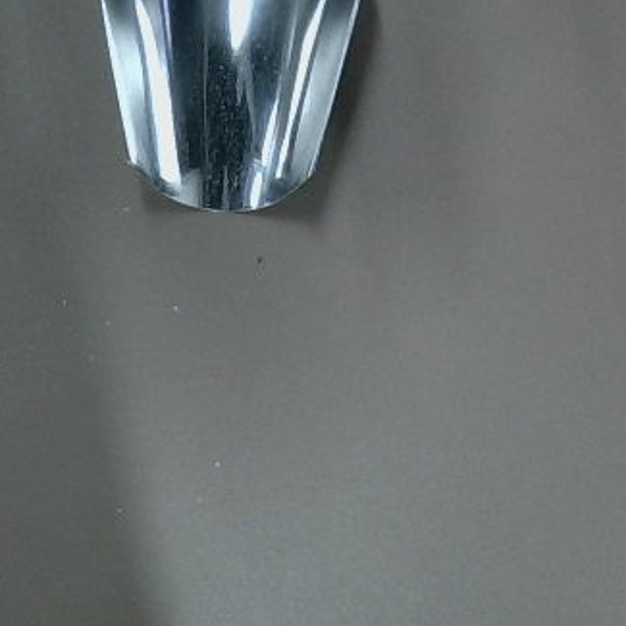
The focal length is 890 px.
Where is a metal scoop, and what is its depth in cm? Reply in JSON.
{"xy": [228, 2], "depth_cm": 31.9}
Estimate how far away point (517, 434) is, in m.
0.35
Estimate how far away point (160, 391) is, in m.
0.35
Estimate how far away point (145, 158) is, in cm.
33.2
